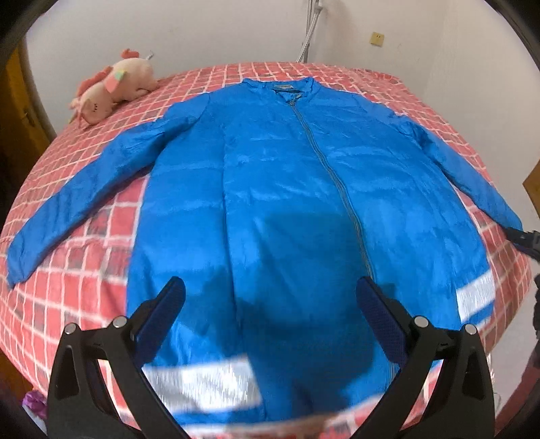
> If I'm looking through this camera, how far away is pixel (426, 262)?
17.7 centimetres
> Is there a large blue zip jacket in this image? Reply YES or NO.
YES
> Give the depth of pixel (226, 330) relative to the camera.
14.1 centimetres
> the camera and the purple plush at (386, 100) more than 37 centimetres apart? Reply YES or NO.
can't see any purple plush
